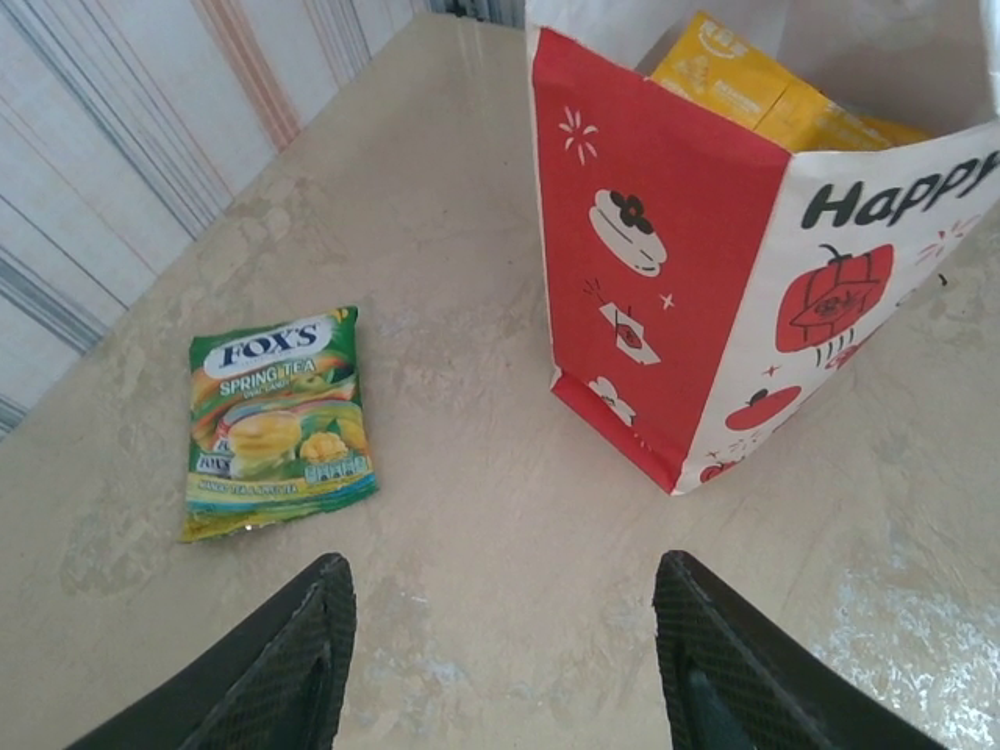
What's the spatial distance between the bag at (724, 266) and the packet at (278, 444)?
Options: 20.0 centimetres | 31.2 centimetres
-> 31.2 centimetres
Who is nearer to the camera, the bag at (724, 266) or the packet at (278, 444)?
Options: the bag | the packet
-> the bag
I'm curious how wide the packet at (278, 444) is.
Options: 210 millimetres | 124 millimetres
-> 124 millimetres
